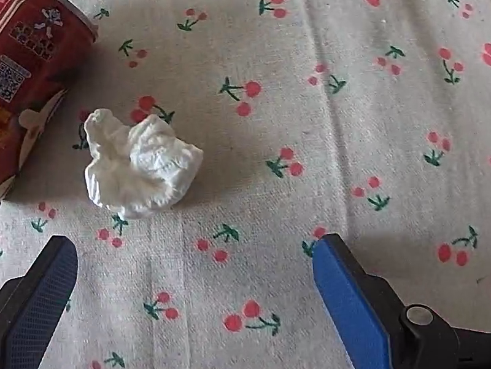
The width across the white tissue seen at (140, 170) works out to 4 cm.
The distance from the white tissue seen at (140, 170) to the tin can seen at (18, 56) is 6 cm.
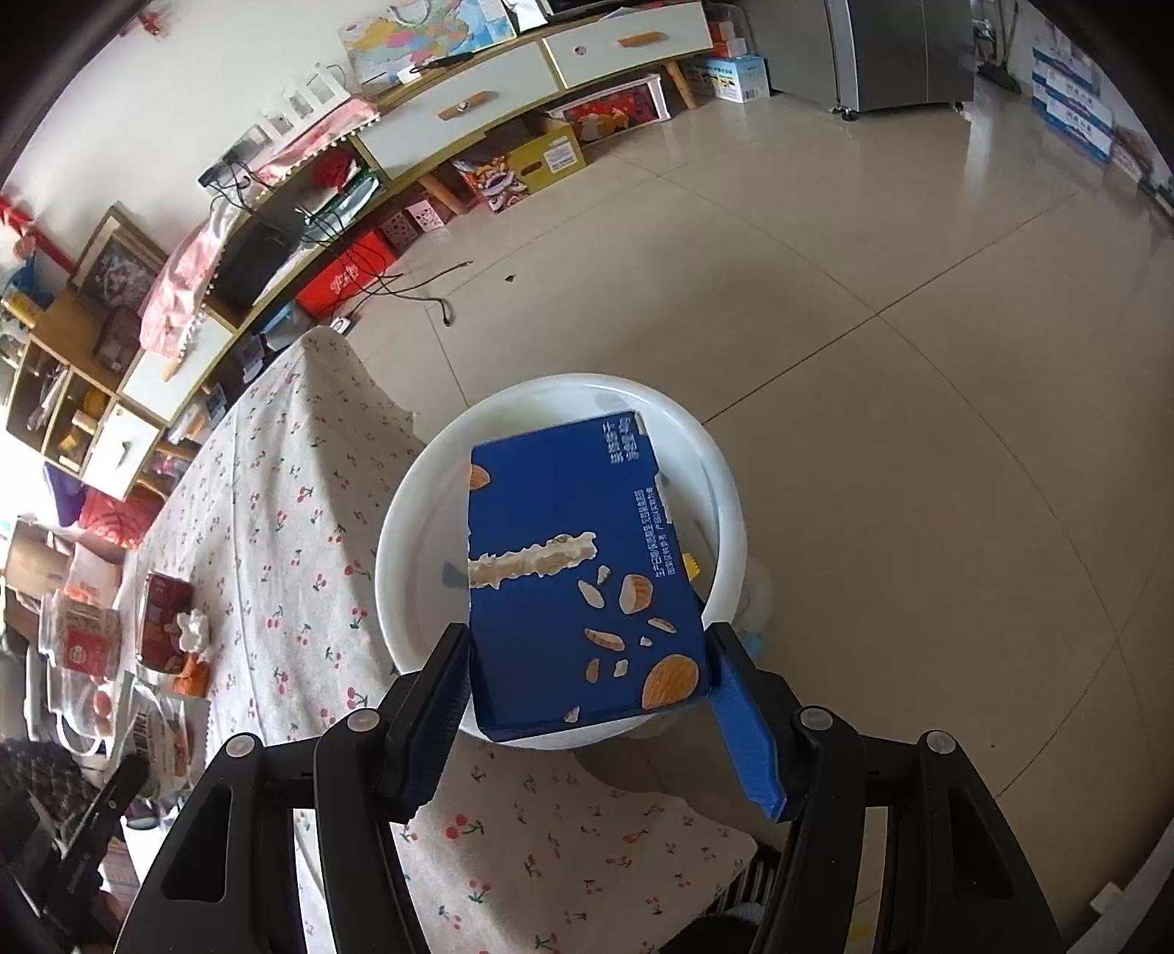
The width across the blue biscuit box seen at (585, 610) works out to 6 cm.
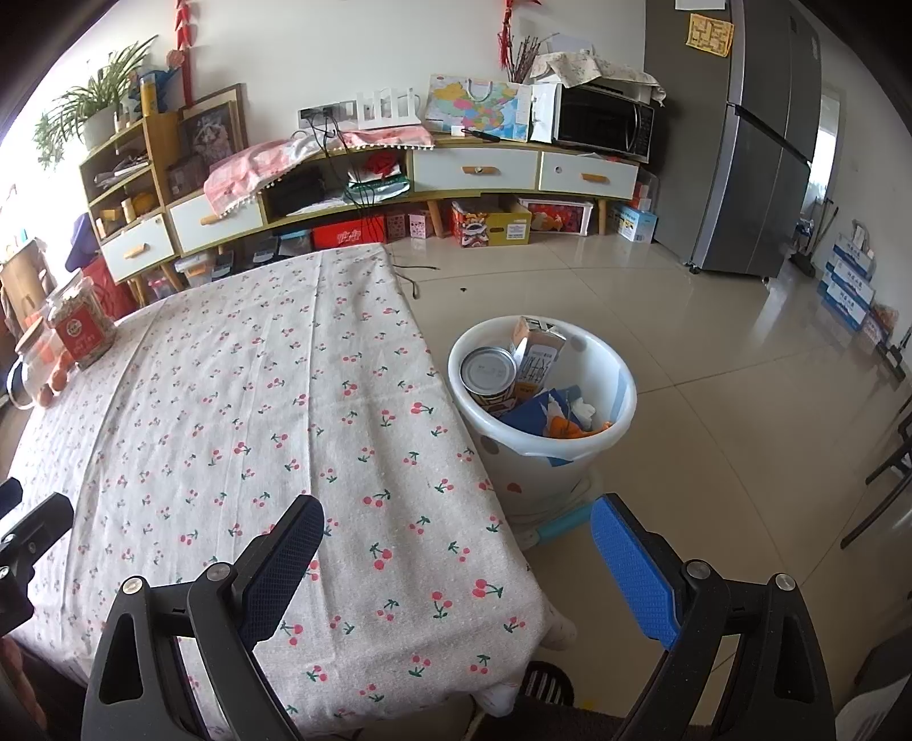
The width across the tin can seen at (489, 369) works out to 5 cm.
